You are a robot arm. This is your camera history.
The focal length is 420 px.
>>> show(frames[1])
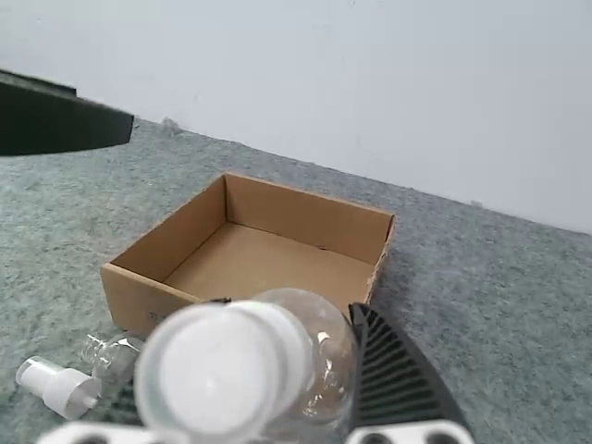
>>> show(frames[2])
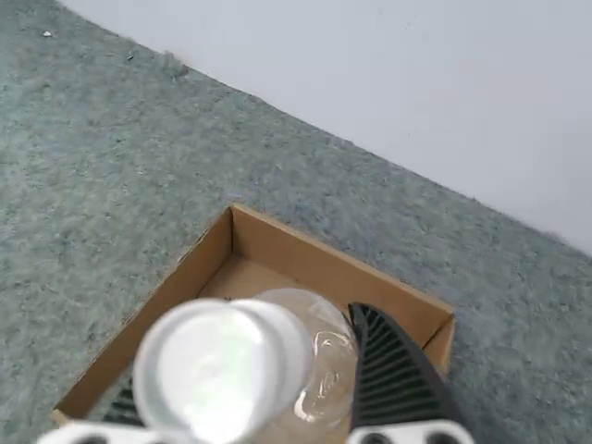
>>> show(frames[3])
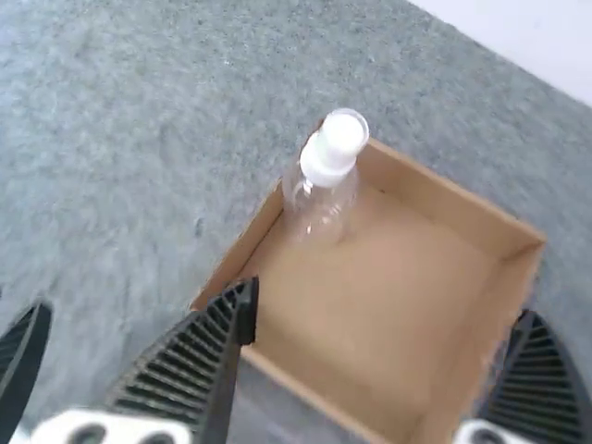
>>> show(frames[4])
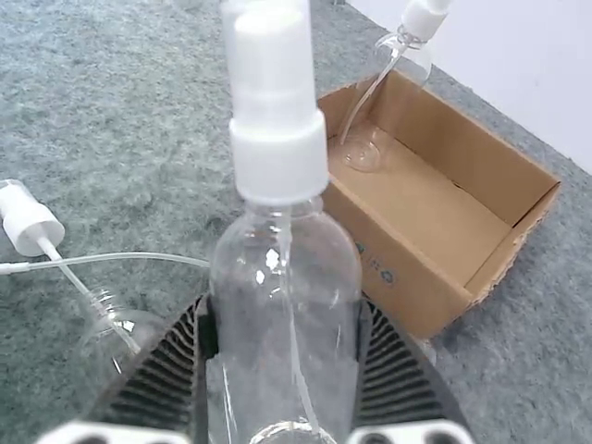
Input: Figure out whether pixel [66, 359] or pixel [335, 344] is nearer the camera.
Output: pixel [335, 344]
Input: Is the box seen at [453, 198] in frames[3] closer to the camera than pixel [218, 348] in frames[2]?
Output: no
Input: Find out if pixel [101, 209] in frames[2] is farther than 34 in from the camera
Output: no
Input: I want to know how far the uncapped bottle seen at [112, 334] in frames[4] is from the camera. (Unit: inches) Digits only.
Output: 7.9
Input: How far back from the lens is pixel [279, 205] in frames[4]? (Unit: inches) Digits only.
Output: 3.9
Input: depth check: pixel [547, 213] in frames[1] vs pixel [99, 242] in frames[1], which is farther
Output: pixel [547, 213] in frames[1]
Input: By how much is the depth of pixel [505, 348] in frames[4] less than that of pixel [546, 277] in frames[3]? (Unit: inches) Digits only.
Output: 3.2
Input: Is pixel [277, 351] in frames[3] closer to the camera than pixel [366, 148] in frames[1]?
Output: yes
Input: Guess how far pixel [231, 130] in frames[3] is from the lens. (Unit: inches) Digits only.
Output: 14.6
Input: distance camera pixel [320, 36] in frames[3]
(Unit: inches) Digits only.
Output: 16.1
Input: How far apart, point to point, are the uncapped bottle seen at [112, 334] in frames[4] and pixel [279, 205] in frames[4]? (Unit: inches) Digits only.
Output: 5.7
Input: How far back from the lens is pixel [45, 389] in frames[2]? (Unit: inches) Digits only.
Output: 10.9
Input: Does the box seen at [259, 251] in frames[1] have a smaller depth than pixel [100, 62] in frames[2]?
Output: yes
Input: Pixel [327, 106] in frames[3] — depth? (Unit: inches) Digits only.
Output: 15.2
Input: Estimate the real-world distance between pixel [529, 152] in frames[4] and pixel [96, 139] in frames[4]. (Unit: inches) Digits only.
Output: 15.0
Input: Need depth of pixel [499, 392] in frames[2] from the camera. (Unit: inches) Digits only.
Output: 12.3
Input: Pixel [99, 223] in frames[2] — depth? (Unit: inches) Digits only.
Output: 14.3
